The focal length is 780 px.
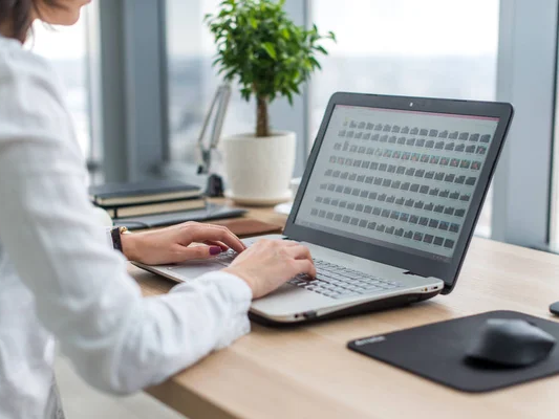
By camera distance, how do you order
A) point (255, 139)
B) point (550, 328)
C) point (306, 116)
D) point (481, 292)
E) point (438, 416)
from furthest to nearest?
point (306, 116) → point (255, 139) → point (481, 292) → point (550, 328) → point (438, 416)

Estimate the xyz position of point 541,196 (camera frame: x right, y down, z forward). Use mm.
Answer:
(572, -29, 1701)

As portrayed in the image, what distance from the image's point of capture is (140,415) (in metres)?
2.07

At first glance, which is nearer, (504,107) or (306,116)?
(504,107)

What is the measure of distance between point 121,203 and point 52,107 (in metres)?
0.94

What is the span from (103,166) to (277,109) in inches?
45.0

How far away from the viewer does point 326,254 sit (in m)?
1.16

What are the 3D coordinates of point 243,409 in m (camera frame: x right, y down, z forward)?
(-0.03, 0.18, 0.69)

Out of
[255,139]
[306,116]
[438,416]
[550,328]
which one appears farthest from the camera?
[306,116]

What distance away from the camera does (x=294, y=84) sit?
5.77 feet

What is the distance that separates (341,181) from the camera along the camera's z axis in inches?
47.6

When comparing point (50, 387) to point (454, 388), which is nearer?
point (454, 388)

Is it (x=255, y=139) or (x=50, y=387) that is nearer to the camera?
(x=50, y=387)

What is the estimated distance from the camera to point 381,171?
3.77 feet

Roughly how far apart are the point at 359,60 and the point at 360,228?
1197 mm

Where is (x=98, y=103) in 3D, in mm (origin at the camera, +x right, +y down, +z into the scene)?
(-751, -440, 3235)

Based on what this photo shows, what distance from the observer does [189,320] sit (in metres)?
0.78

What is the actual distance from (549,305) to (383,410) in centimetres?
41

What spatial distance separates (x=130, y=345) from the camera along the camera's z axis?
707 mm

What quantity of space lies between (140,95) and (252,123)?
0.60 meters

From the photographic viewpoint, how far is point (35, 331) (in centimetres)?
82

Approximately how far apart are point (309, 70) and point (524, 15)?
478 millimetres

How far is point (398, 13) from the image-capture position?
208 cm
